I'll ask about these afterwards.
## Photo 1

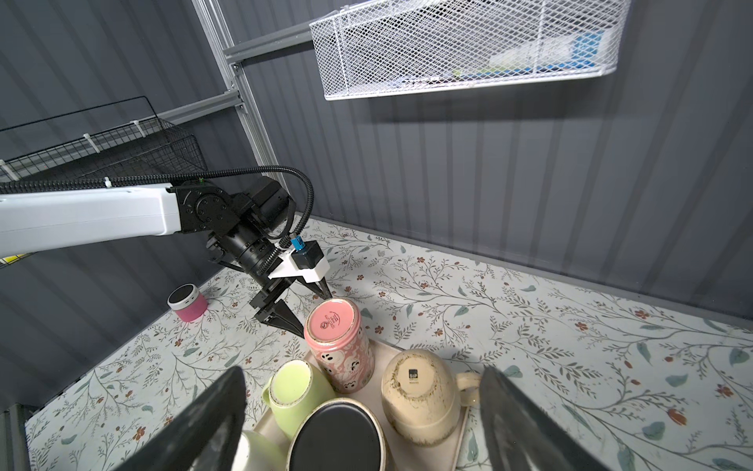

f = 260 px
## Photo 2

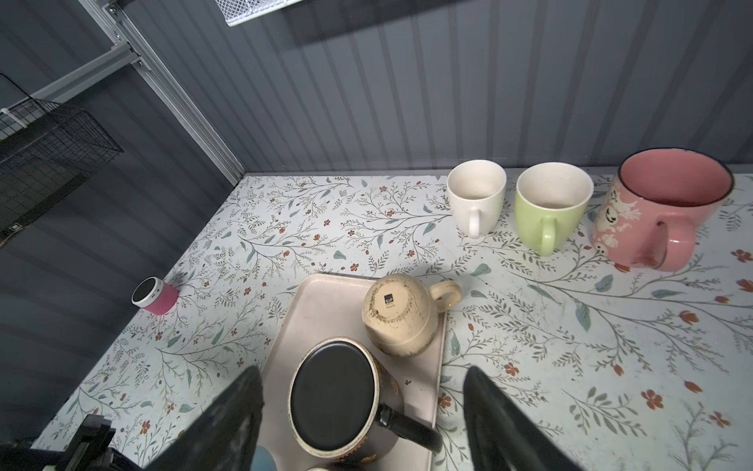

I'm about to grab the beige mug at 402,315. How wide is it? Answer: 95 mm
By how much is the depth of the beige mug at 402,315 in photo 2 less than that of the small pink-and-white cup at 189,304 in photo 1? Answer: 278 mm
